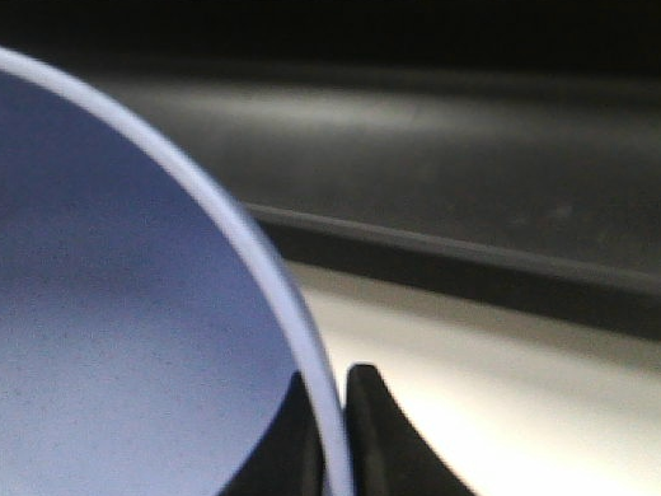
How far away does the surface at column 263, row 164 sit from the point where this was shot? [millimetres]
340 millimetres

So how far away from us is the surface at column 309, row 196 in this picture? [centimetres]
32.0 centimetres

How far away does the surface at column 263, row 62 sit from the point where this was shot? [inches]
14.6 inches

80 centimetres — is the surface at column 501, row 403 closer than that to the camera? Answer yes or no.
yes

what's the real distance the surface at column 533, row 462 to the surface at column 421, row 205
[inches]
6.1 inches

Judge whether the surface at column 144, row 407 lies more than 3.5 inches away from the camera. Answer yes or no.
yes

